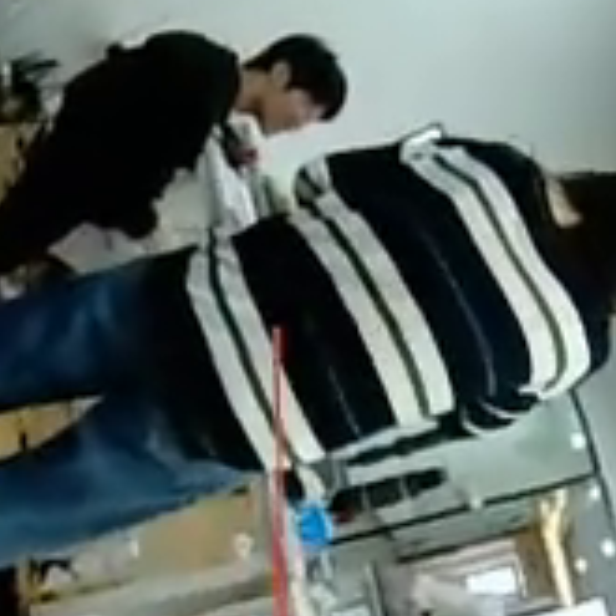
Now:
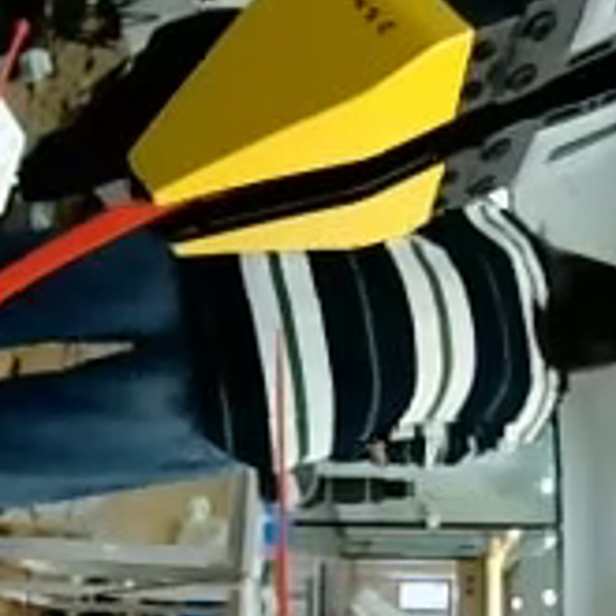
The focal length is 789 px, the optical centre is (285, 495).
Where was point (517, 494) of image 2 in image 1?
[552, 455]
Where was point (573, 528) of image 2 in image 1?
[612, 470]
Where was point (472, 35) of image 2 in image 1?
out of view
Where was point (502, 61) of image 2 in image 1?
out of view
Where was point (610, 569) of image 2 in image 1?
out of view
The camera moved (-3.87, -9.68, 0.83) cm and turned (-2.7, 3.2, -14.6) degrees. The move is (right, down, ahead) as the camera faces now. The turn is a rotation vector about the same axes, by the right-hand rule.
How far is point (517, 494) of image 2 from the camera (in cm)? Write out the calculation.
Match in image 1: (552, 455)
Lens distortion: too large to triangulate
Depth ≈ 558.0 cm
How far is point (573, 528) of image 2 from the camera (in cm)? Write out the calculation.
Match in image 1: (612, 470)
Lens distortion: too large to triangulate
Depth ≈ 547.5 cm
